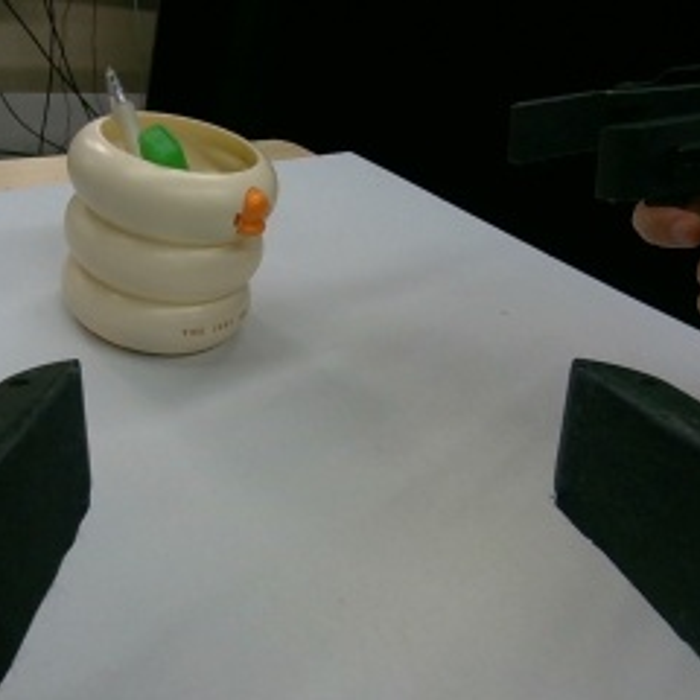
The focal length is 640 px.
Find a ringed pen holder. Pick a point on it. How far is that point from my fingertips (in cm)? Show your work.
Where the fingertips would meet: pixel (327, 392), depth ≈ 11.4 cm
Ringed pen holder: pixel (164, 226), depth ≈ 28.0 cm
Ahead = object depth − fingertip depth = 28.0 − 11.4 = 16.6 cm
Right of the fingertips ≈ -5.8 cm
Down from the fingertips ≈ -6.3 cm
Straight-line distance = √(ahead² + right² + down²) = √(16.6² + (-5.8)² + (-6.3)²) = 18.7 cm
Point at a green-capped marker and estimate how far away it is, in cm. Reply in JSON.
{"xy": [158, 144], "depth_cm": 28.3}
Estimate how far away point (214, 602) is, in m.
0.224
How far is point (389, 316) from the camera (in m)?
0.423
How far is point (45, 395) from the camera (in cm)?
8.7
